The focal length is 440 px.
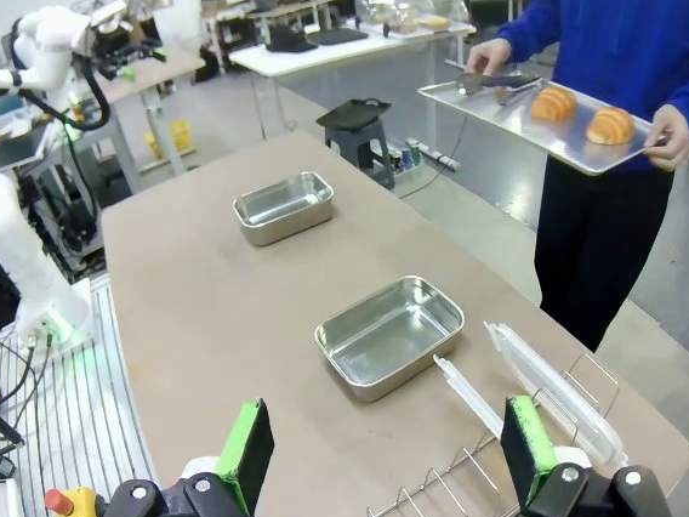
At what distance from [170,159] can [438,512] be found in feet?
7.46

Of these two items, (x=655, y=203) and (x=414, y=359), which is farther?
(x=655, y=203)

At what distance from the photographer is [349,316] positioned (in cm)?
62.2

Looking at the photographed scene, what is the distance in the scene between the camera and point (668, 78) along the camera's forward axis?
56.4 centimetres

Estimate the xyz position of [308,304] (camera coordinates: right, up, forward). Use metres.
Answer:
(-0.058, -0.073, 0.703)

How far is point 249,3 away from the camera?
419.7 cm

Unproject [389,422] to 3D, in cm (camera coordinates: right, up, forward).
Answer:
(5.7, -20.7, 52.7)

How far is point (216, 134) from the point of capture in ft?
11.18

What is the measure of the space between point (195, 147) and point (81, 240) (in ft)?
4.29

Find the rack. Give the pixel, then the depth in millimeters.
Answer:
(478,499), 433 millimeters

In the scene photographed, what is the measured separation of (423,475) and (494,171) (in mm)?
2467

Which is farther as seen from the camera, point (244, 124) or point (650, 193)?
point (244, 124)

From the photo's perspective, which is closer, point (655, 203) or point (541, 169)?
point (655, 203)

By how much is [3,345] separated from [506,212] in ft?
7.62

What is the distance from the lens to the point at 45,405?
2.473ft

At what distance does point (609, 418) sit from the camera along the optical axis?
0.47 m

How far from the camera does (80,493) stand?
0.55m

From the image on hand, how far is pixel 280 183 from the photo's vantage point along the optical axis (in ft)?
2.99
